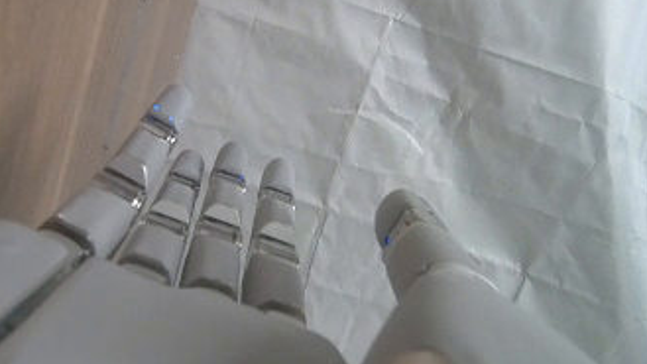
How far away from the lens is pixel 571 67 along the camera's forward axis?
0.575m

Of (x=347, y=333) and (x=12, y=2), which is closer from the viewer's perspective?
(x=12, y=2)

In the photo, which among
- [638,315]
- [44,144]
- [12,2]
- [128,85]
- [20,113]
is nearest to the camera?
[12,2]

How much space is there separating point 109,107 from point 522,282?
0.567m

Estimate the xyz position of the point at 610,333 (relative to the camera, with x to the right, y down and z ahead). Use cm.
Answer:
(37.8, 19.1, 67.9)

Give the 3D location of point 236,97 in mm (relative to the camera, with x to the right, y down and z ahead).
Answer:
(-114, -100, 550)

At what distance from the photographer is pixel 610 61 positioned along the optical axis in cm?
58.0

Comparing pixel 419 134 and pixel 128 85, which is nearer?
pixel 128 85

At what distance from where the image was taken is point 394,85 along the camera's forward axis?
56.5 cm

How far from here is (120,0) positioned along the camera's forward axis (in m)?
0.247

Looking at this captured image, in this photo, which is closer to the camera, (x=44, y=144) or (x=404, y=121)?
(x=44, y=144)

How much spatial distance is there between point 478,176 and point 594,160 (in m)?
0.134

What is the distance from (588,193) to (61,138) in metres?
0.620

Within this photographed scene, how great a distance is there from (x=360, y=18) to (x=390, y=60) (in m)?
0.058

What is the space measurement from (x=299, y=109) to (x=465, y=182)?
22.9cm

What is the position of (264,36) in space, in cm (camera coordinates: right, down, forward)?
(-7.7, -16.8, 54.5)

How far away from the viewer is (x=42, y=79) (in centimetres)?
17.3

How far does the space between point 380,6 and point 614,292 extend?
18.47 inches

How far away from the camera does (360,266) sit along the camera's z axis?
594 mm

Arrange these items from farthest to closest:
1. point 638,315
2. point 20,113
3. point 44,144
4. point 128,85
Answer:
1. point 638,315
2. point 128,85
3. point 44,144
4. point 20,113

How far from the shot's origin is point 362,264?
59.4cm

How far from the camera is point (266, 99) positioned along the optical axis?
0.554 m

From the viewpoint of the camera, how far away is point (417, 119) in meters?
0.577
